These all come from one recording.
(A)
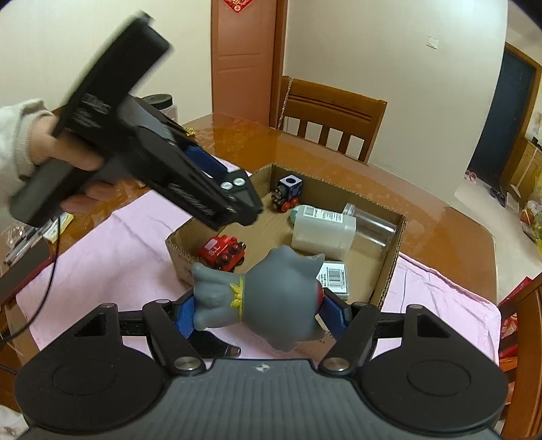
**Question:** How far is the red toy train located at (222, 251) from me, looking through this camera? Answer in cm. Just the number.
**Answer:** 32.6

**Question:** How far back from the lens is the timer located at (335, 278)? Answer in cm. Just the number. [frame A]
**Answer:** 31.5

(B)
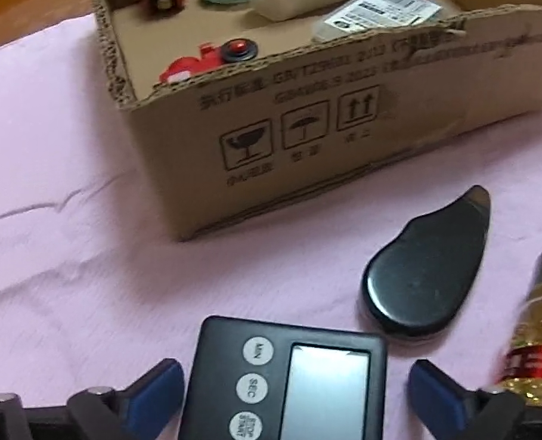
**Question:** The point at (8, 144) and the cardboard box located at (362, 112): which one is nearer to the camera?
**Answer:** cardboard box located at (362, 112)

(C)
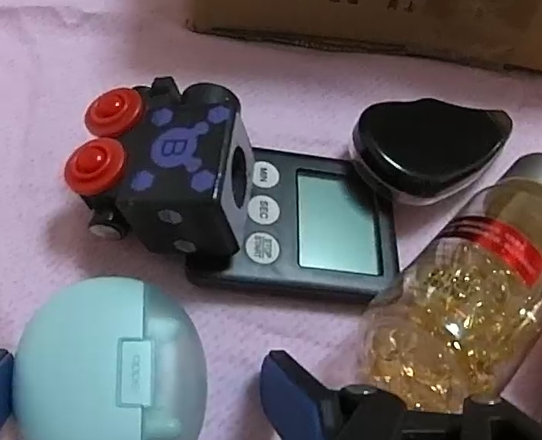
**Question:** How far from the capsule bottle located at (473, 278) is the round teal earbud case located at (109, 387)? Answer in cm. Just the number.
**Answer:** 9.7

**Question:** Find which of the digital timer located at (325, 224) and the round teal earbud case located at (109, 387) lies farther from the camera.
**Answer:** digital timer

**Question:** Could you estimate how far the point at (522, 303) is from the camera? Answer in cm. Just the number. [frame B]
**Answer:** 16.4

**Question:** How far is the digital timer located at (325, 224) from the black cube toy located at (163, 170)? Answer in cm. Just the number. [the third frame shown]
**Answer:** 6.0

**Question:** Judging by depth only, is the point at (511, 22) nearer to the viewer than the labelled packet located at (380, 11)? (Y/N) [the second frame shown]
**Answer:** Y

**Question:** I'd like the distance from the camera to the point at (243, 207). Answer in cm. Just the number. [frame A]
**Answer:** 20.1

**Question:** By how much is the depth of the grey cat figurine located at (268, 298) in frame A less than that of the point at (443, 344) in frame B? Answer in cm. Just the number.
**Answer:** 4.2

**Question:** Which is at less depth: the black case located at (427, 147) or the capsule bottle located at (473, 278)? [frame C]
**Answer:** capsule bottle

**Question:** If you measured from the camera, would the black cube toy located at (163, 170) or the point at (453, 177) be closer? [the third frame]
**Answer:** black cube toy located at (163, 170)

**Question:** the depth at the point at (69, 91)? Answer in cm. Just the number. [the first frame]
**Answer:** 75.3

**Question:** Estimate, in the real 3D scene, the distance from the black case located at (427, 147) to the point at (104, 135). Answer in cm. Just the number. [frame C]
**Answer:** 10.9

